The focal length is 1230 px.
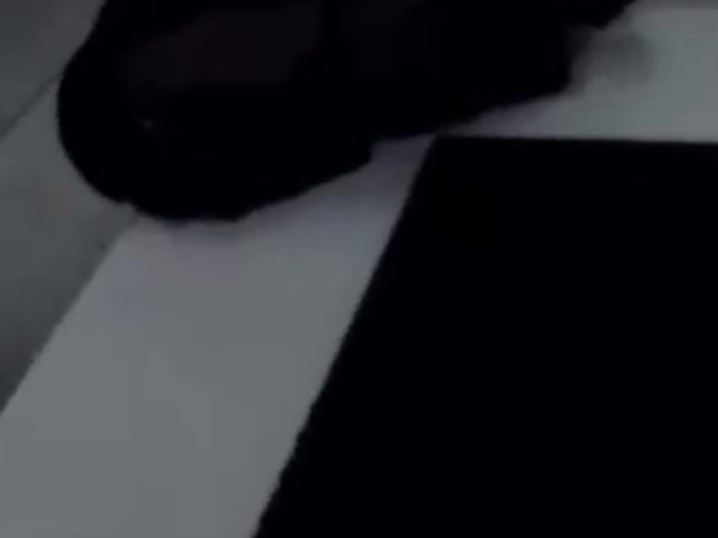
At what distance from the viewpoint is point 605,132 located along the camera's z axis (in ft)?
2.978

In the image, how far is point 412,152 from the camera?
0.926 metres

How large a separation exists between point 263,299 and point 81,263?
1.485m

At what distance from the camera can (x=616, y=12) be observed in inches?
39.01

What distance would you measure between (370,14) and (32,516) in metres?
0.406

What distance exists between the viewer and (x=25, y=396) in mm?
756

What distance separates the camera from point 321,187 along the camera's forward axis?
0.903 m

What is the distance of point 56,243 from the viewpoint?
7.504 ft

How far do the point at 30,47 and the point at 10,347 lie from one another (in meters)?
1.317

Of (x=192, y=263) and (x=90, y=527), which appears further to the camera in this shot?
(x=192, y=263)

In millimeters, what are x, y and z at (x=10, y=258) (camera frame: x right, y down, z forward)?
(-670, -14, 2270)

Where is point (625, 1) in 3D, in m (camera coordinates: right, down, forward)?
(0.225, -0.225, 0.996)

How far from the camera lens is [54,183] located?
248.1 cm

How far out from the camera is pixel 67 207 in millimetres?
2383

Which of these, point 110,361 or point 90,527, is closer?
point 90,527

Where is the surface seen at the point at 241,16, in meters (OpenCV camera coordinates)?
(-0.083, -0.175, 0.839)

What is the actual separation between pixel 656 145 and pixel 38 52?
2510 millimetres

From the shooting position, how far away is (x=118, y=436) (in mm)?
709

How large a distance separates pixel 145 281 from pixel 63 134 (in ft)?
0.468

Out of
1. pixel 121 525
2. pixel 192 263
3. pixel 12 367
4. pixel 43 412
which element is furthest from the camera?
pixel 12 367

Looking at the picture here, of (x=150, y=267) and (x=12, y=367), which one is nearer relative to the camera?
(x=150, y=267)

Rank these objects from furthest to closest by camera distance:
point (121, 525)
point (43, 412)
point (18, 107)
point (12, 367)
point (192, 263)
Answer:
point (18, 107)
point (12, 367)
point (192, 263)
point (43, 412)
point (121, 525)

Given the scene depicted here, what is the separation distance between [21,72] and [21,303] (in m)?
1.056
